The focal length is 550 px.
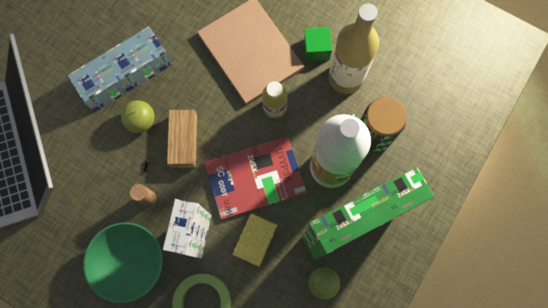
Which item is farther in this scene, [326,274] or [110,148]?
[110,148]

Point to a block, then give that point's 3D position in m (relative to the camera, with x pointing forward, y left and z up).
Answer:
(317, 44), at (1.151, -0.091, 0.228)

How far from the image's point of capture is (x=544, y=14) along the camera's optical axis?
1.948m

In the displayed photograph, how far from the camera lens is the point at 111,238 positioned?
3.610 feet

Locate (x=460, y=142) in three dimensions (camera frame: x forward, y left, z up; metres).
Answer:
(1.157, -0.390, 0.024)

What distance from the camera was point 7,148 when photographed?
115.1 cm

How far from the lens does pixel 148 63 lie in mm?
1129

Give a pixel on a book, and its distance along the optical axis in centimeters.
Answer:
[255, 178], 113.3 centimeters

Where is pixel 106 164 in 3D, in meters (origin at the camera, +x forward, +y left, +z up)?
(1.155, 0.349, -0.021)

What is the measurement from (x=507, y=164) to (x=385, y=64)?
862 mm

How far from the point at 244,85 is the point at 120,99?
0.267 meters

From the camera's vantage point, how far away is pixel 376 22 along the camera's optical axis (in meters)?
1.217

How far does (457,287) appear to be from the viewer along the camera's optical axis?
175.1 cm

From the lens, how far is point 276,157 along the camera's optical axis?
1142mm

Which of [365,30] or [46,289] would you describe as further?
[46,289]

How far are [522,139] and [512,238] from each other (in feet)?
1.088

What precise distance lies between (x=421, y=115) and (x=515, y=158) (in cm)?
83.3

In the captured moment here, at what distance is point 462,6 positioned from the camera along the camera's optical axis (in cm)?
122.3

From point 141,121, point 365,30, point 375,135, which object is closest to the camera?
point 365,30

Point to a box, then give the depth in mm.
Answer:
(366, 213), 832 mm
